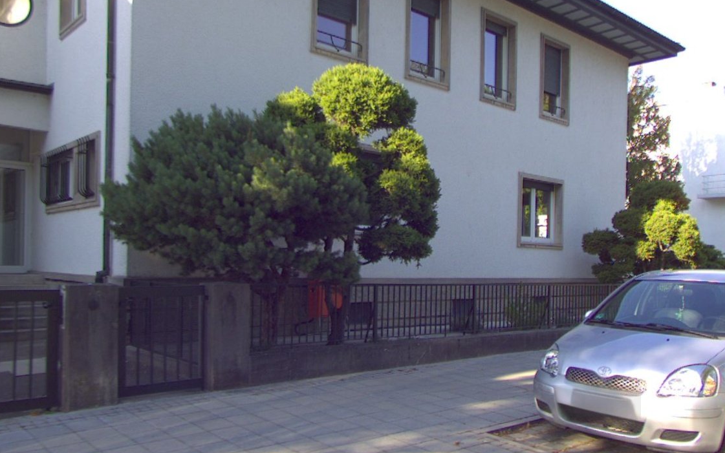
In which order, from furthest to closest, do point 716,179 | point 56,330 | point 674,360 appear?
point 716,179, point 56,330, point 674,360

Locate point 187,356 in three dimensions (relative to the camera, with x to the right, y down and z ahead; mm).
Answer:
(-2178, 1543, 7789)

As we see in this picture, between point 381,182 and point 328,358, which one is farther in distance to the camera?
point 381,182

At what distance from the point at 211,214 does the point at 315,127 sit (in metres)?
2.02

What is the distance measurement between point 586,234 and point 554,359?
11.7 metres

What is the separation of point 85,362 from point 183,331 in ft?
6.43

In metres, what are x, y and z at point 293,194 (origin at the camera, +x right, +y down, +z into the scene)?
(-0.75, -0.33, 7.00)

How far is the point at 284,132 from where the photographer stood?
7639mm

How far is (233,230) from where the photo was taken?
6.87 metres

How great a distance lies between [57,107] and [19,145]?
228cm

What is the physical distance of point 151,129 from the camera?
8.35m

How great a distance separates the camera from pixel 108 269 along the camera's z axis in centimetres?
945

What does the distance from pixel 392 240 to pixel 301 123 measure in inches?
78.8

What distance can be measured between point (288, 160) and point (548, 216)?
11419 mm

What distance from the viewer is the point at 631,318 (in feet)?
22.4

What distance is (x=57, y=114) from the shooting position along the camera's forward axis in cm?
1175

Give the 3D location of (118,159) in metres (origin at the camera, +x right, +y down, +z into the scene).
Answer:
(-3.65, -0.97, 9.52)

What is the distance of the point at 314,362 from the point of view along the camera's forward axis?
24.9ft

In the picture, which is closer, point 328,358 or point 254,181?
point 254,181

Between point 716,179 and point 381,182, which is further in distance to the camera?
point 716,179

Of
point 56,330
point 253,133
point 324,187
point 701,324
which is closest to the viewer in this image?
point 56,330

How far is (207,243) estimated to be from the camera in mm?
6981

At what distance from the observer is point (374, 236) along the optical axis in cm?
854
